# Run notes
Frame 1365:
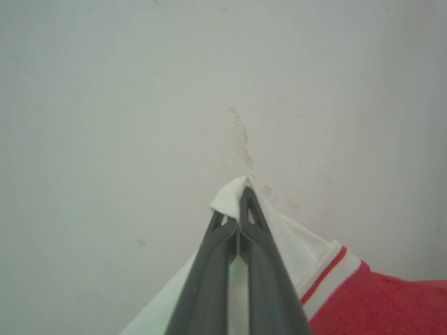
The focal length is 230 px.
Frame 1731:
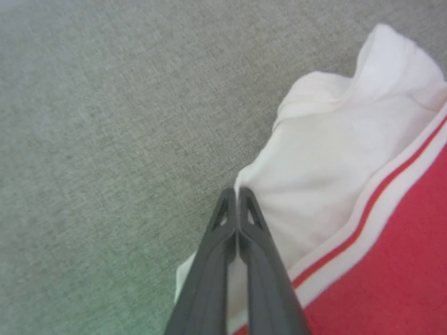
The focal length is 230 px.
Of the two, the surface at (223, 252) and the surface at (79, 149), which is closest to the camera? the surface at (223, 252)
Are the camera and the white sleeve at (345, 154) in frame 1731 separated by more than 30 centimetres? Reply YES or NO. NO
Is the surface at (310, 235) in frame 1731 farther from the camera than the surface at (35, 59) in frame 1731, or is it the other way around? the surface at (35, 59) in frame 1731
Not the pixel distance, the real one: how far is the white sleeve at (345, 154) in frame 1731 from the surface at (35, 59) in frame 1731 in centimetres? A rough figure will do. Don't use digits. seventeen centimetres
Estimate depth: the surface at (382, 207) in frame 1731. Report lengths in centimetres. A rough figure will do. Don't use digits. ten centimetres
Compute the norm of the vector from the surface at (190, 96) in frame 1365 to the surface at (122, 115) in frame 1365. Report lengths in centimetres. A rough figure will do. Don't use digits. eight centimetres
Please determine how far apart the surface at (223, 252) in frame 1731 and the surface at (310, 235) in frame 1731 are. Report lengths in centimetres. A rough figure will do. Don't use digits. five centimetres
